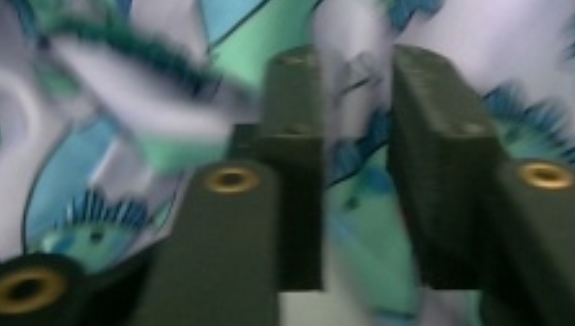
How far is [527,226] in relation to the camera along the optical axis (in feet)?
0.22

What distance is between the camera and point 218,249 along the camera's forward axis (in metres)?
0.07

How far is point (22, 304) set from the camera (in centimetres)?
6.1

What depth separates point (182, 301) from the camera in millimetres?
58

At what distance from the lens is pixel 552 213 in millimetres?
69

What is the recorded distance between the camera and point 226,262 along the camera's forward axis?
0.210 ft

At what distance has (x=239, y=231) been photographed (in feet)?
0.23

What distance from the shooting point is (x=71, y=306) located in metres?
0.06
